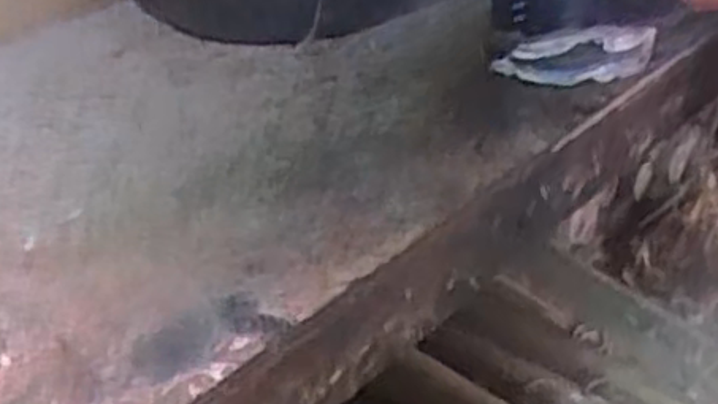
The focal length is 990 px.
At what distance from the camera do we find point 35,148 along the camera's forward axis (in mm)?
980

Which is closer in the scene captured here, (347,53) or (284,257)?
(284,257)

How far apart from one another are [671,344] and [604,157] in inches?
14.19

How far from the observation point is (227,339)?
68.5cm

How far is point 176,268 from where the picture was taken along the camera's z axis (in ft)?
2.524

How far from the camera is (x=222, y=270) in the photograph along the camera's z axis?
77.2 cm

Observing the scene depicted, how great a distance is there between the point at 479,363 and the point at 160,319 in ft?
1.745

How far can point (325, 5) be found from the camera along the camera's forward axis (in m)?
1.248

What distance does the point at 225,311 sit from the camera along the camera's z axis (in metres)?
0.721

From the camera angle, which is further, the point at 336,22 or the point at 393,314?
the point at 336,22

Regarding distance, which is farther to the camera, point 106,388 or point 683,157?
point 683,157

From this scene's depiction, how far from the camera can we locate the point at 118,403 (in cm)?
62.7

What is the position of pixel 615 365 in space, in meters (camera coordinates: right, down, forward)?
(0.313, 0.201, 1.245)

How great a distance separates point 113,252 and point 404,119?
357 millimetres

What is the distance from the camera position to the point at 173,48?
123.4cm

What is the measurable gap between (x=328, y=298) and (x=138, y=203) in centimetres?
22.1

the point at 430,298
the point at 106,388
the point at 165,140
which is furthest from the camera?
the point at 165,140

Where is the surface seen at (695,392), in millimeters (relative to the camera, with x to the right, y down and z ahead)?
(410, 234, 1254)

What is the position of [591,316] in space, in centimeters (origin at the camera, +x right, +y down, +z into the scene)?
(30.3, 15.0, 132.6)

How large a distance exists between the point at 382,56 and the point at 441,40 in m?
0.093

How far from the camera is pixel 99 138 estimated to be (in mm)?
991

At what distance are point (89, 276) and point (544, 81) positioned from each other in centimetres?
56.6

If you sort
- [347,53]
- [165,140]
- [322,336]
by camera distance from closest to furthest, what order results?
1. [322,336]
2. [165,140]
3. [347,53]
